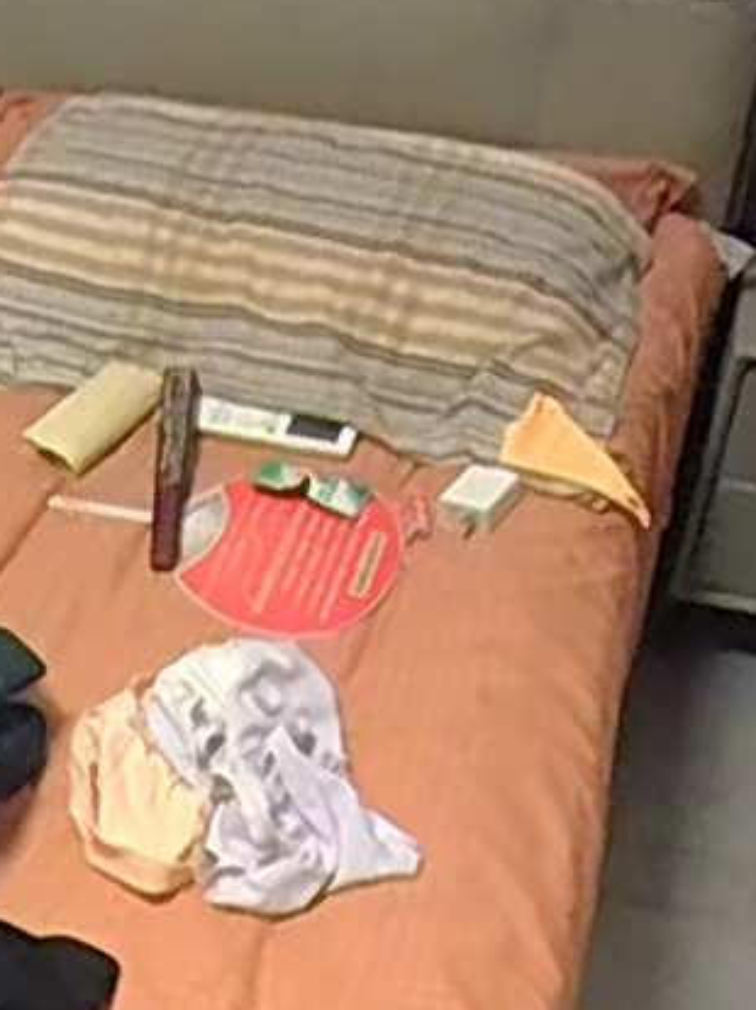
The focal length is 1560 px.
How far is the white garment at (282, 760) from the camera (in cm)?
114.2
